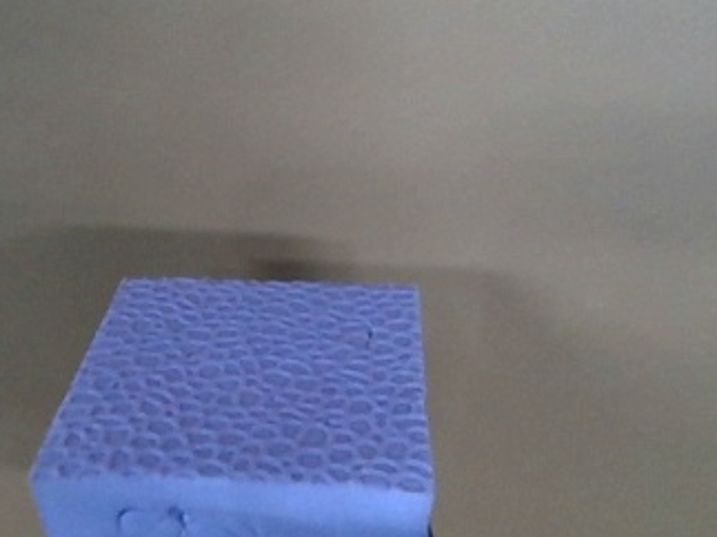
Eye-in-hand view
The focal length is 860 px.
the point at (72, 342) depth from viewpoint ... 22.3 centimeters
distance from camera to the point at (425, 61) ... 19.3 centimeters
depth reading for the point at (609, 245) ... 21.0 centimeters
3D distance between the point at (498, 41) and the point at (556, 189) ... 3.8 centimeters
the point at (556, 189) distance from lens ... 20.5 centimeters
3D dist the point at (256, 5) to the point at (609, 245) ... 10.1 centimeters
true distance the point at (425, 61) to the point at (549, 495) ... 12.6 centimeters
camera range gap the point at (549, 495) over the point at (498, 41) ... 5.3 centimeters
